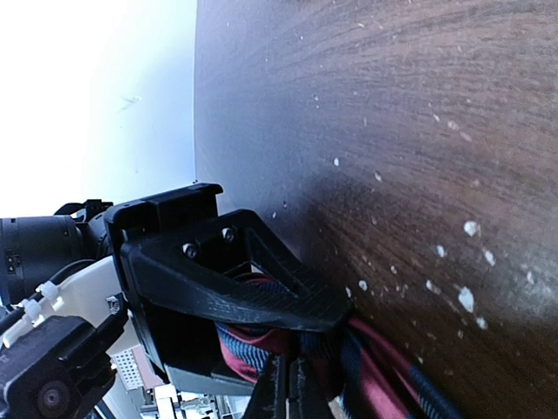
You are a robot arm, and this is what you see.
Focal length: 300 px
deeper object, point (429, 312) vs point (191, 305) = Point (191, 305).
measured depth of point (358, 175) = 3.4 in.
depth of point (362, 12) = 2.9 in.
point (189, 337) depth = 5.1 in.
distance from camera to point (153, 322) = 4.5 in.
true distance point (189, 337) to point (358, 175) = 4.2 in.
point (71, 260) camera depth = 5.9 in.
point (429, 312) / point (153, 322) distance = 4.3 in.
